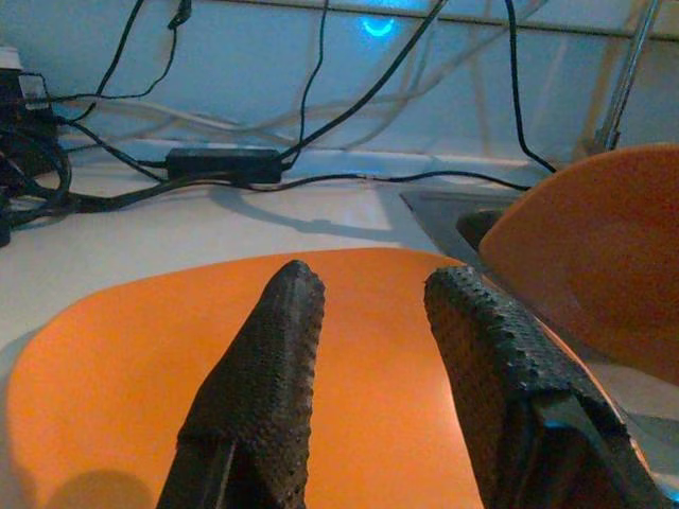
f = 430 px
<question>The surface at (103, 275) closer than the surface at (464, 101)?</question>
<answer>yes</answer>
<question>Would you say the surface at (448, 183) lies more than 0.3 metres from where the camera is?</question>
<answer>yes</answer>
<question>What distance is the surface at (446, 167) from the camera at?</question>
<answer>approximately 0.571 metres</answer>
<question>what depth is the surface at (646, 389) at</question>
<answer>approximately 0.207 metres</answer>
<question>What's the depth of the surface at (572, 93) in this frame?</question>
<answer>approximately 0.550 metres</answer>
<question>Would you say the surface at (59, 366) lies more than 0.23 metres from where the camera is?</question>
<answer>no</answer>
